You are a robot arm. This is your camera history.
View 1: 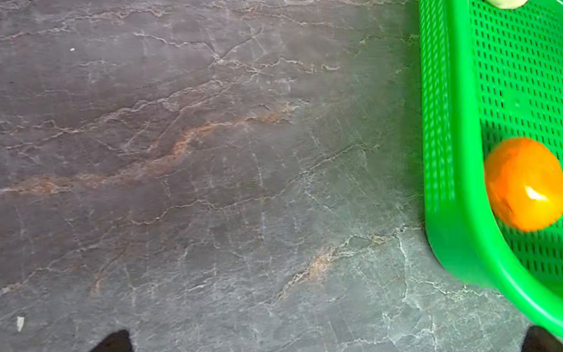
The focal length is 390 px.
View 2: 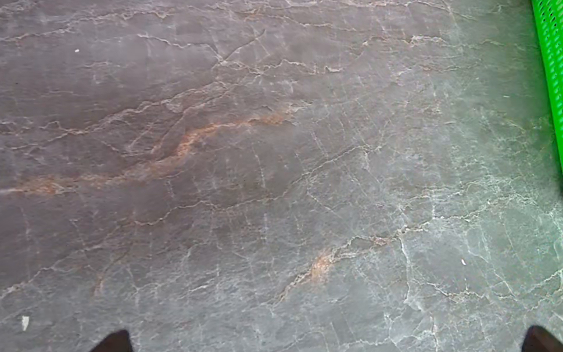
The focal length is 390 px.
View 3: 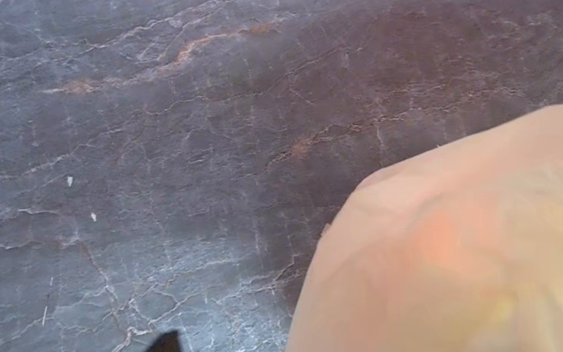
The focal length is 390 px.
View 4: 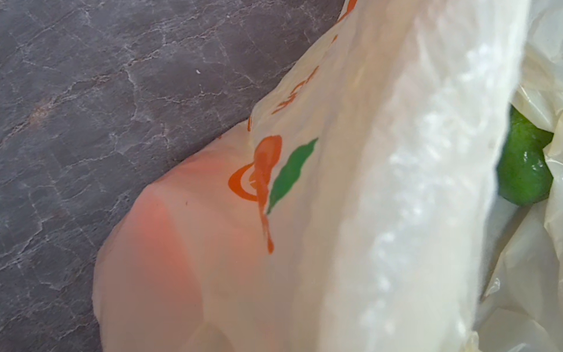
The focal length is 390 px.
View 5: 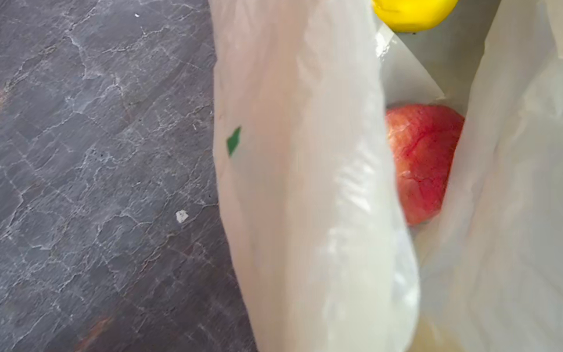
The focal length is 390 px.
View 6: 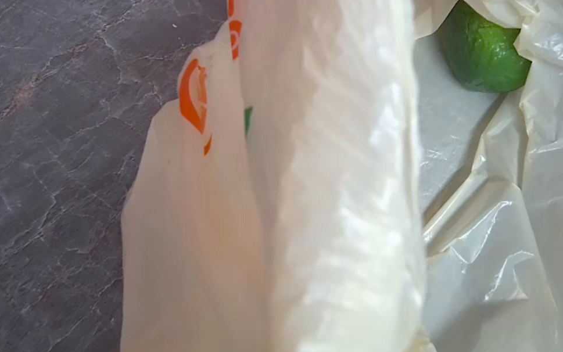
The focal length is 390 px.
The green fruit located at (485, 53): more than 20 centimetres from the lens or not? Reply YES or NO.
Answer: YES
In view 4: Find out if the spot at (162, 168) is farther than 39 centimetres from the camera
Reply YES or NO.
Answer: NO
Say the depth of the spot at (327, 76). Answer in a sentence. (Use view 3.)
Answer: The image puts the spot at (327, 76) at a depth of 30.5 centimetres.
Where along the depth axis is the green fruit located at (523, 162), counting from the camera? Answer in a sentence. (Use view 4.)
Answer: The image puts the green fruit located at (523, 162) at a depth of 23.2 centimetres.
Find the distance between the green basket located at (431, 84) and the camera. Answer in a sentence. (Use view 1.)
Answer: Relative to the camera, the green basket located at (431, 84) sits at a depth of 26.8 centimetres.
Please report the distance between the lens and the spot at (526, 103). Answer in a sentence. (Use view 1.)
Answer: The z-distance from the camera to the spot at (526, 103) is 33.9 centimetres.
